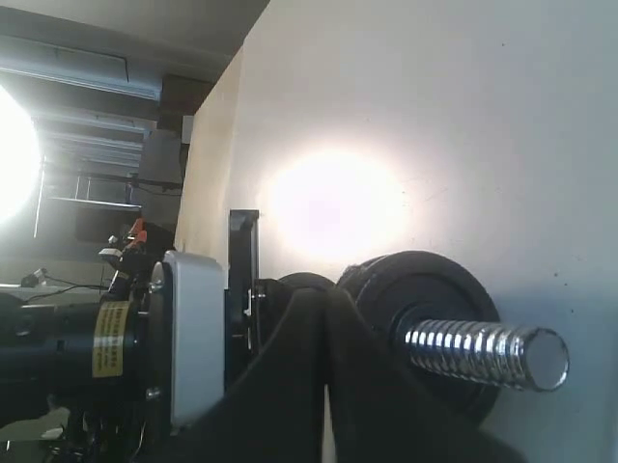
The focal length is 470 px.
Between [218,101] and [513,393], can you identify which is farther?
[218,101]

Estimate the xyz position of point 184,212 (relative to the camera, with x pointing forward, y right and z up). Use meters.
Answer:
(1.684, -0.436, -0.004)

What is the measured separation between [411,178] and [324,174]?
172mm

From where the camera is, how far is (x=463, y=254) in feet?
0.948

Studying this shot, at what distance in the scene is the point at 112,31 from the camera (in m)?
2.253

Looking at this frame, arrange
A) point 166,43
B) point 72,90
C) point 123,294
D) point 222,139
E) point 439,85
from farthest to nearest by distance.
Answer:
point 72,90 > point 166,43 > point 123,294 > point 222,139 > point 439,85

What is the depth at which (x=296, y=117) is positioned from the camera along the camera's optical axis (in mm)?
639

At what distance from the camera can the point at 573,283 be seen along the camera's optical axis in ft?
0.713

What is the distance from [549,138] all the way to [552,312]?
0.086 m

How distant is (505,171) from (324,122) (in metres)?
0.296

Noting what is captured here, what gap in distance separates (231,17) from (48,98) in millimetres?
1995

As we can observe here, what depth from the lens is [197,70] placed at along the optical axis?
8.333 feet

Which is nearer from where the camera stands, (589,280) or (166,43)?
(589,280)

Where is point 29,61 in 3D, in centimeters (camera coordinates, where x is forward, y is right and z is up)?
(274.0, -158.8, 85.8)

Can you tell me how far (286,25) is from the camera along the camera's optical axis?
0.766 metres

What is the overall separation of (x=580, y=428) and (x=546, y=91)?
0.161 m

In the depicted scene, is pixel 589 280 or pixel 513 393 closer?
pixel 589 280

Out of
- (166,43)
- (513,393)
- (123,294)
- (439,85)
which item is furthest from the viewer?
(166,43)

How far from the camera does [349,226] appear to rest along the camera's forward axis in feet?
1.442

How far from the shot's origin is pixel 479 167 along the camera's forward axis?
28.7cm

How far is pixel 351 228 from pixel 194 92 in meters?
2.429

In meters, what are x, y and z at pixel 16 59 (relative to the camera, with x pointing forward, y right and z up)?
(2.764, -1.675, 0.877)

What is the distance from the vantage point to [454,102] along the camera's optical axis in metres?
0.320
